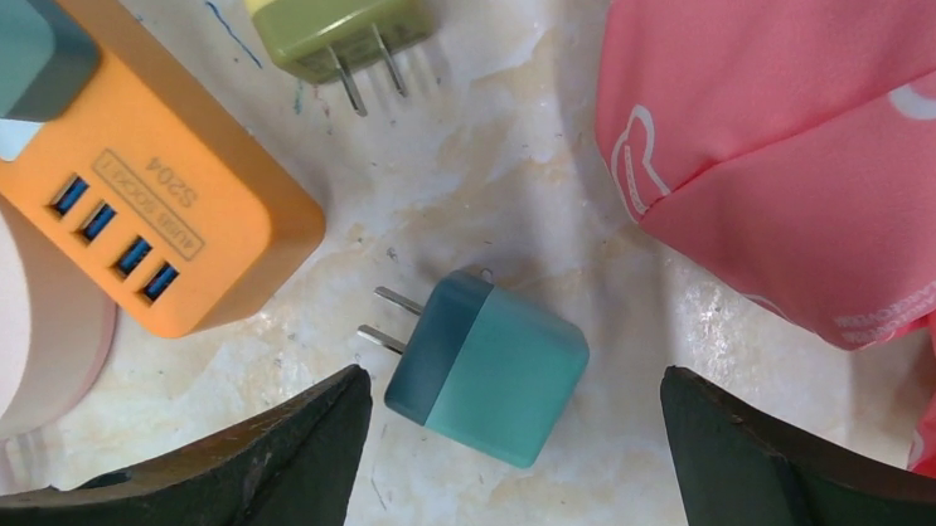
With y growing downward, would a filter keeping objects whose y is greater than the y of the teal plug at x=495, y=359 keep the orange power strip?
Answer:
No
Looking at this photo, which side of the teal plug holds the orange power strip, left or right?
Answer:
Left
Which direction should the teal plug be nudged, right or left, to bring it sideways toward the orange power strip in the picture?
Answer:
Left
